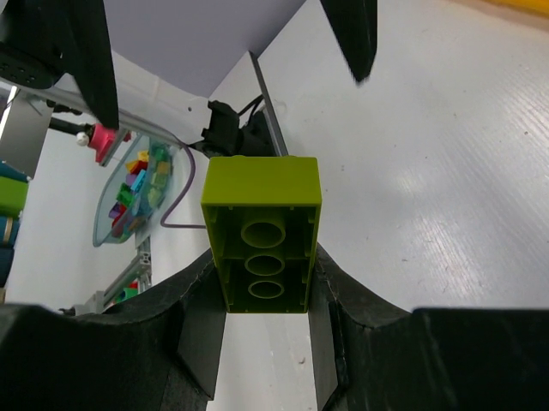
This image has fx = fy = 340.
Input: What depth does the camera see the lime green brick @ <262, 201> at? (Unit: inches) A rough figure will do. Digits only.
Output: 4
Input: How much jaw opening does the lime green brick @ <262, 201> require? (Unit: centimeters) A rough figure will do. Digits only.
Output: 3
